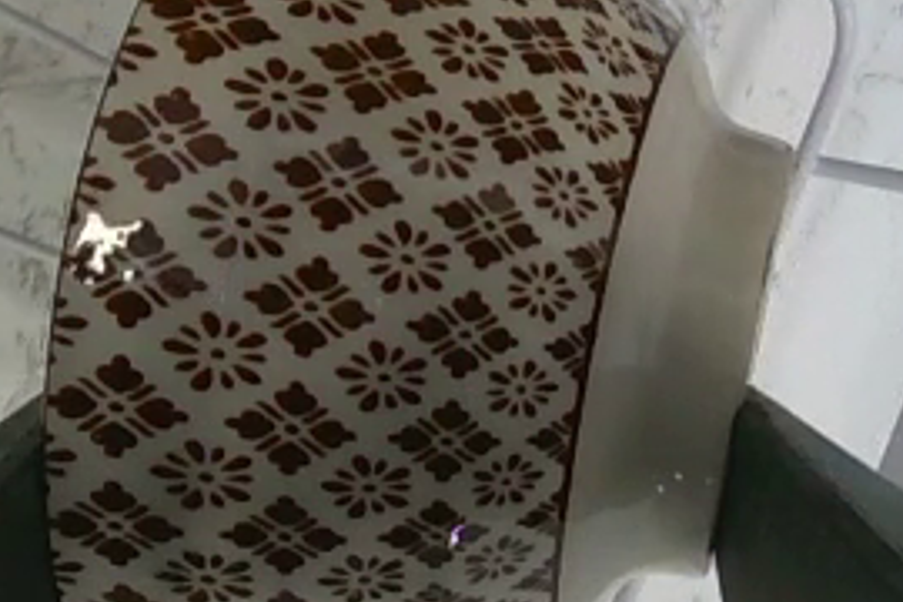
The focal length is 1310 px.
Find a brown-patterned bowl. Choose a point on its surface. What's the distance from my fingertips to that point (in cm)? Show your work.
Where the fingertips would meet: pixel (402, 416), depth ≈ 14.9 cm
Brown-patterned bowl: pixel (419, 232), depth ≈ 11.9 cm
Forward = object depth − fingertip depth = 11.9 − 14.9 = -3.0 cm
Right of the fingertips ≈ 0.2 cm
Down from the fingertips ≈ -2.1 cm
Straight-line distance = √(forward² + right² + down²) = √((-3.0)² + 0.2² + (-2.1)²) = 3.7 cm
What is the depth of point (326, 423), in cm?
11.7
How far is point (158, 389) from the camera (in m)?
0.115
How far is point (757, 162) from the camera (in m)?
0.138
